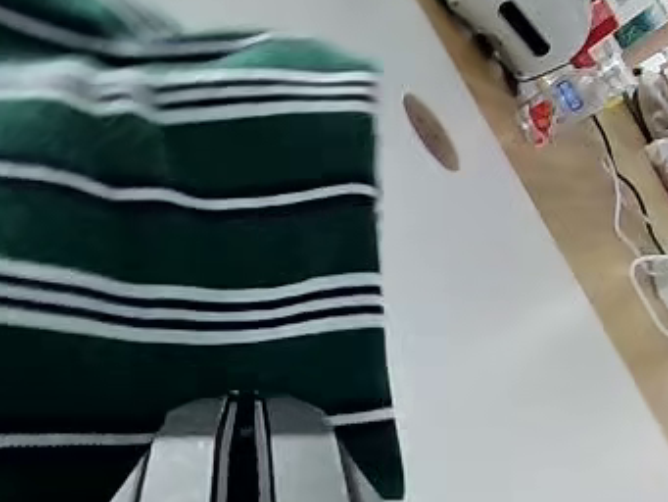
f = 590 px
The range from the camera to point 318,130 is 148 millimeters.
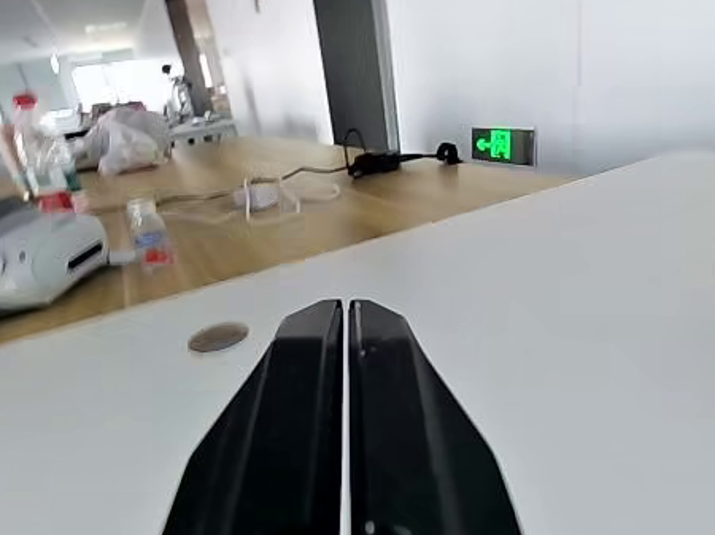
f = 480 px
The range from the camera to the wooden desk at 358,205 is 727 millimeters.
